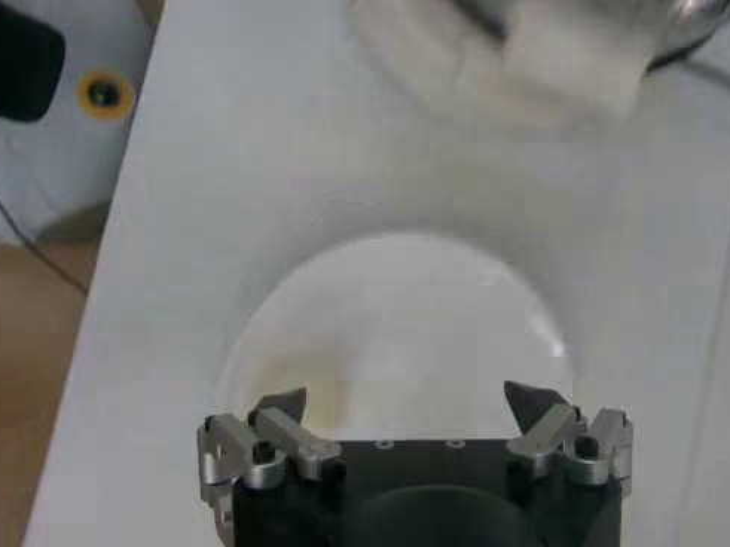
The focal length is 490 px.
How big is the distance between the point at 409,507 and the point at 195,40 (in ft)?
1.309

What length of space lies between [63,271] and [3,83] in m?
0.424

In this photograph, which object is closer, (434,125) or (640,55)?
(640,55)

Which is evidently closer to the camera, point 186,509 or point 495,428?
point 186,509

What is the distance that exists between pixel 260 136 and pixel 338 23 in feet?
0.397

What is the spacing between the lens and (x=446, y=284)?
42.6 cm

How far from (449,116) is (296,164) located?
0.450 ft

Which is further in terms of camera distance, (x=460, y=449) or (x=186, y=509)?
(x=186, y=509)

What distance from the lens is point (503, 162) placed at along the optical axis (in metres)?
0.452

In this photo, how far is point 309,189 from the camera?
418mm

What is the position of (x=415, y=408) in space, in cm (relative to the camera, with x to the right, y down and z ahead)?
(4.5, 11.8, 42.8)

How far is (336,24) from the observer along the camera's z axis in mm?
426

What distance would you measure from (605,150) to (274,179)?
12.66 inches

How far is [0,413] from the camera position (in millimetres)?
1080

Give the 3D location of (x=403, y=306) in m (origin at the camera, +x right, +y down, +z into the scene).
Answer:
(0.034, 0.029, 0.424)

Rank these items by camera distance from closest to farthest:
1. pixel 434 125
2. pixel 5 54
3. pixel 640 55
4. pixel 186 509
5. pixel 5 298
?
1. pixel 640 55
2. pixel 186 509
3. pixel 434 125
4. pixel 5 54
5. pixel 5 298

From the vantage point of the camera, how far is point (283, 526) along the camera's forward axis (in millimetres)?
132

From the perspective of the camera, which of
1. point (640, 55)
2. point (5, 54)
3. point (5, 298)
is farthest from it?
point (5, 298)

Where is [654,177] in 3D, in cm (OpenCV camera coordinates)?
(29.4, -9.7, 48.3)

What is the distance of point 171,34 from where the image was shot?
400 millimetres

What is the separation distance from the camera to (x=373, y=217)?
1.403 feet

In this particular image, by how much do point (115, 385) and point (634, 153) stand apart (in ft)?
1.695

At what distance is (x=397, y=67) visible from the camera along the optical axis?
15.99 inches
